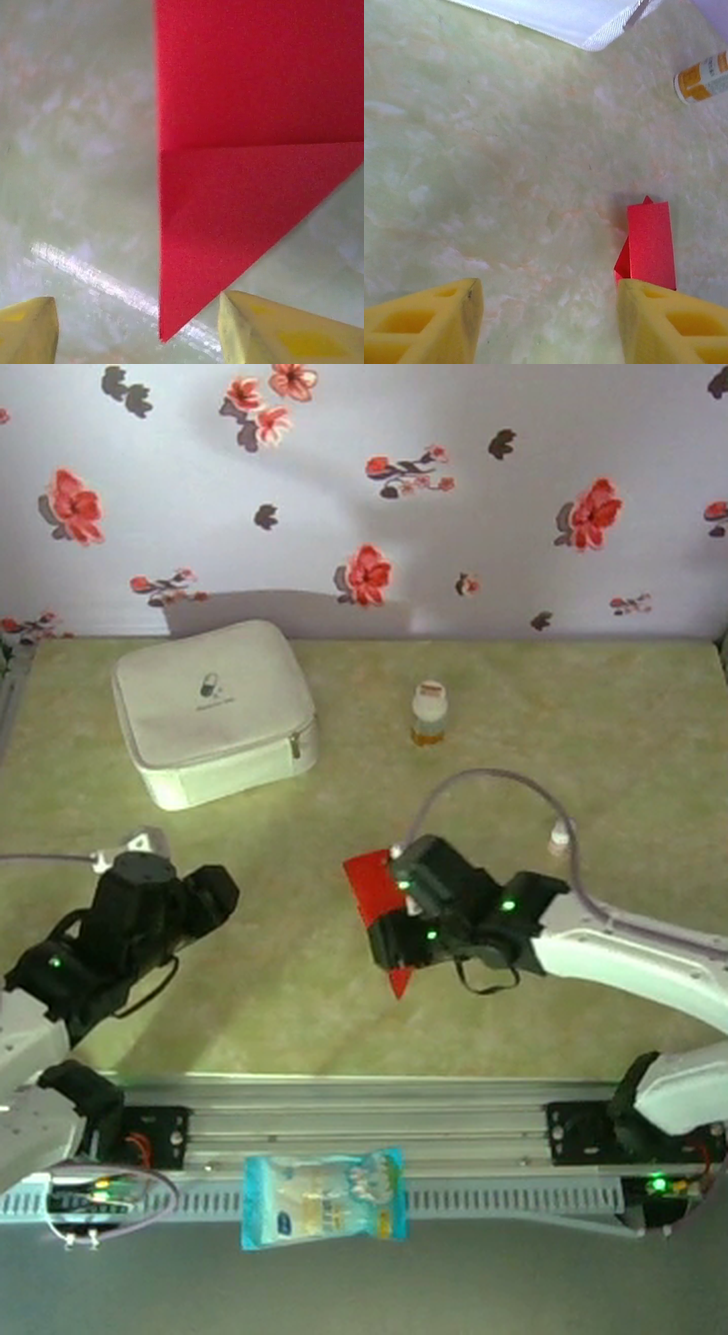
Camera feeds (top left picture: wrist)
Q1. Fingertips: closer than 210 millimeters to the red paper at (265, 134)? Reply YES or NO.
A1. YES.

